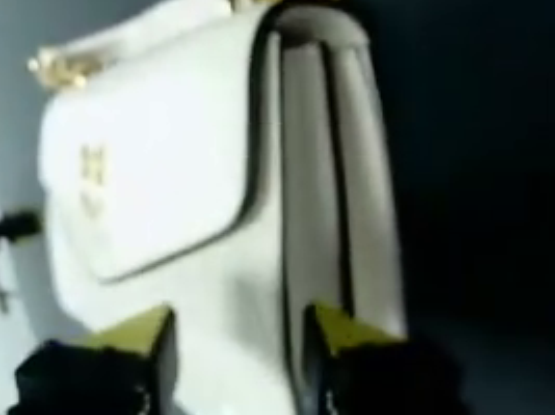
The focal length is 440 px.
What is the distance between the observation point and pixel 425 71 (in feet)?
0.384

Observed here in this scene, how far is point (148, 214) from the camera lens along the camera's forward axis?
136 millimetres

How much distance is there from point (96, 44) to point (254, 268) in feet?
0.583

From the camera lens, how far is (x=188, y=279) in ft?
0.443

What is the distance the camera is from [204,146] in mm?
111

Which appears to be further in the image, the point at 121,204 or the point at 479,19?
the point at 121,204

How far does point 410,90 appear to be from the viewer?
0.122 m

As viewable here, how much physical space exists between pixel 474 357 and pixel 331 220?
67 mm

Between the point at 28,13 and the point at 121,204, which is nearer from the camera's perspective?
the point at 121,204

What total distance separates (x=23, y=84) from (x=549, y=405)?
55.2cm

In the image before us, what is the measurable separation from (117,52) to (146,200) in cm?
12.2

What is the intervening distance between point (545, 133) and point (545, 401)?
0.269 ft

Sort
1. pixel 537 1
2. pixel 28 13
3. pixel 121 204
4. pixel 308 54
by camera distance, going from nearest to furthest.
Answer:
pixel 537 1, pixel 308 54, pixel 121 204, pixel 28 13

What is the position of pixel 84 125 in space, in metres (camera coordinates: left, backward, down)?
(0.079, -0.168, -0.032)

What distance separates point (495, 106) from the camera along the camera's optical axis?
0.345 ft

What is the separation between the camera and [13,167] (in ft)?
1.911

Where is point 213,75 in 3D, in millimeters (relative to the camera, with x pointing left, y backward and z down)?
(16, -106, -33)

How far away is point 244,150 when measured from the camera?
0.101 metres

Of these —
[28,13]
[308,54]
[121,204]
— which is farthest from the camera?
[28,13]

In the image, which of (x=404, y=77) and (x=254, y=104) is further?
(x=404, y=77)

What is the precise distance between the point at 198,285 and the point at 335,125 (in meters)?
0.062

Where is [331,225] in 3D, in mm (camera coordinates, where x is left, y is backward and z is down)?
(-15, -125, 5)

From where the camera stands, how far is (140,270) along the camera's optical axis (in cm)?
15.2
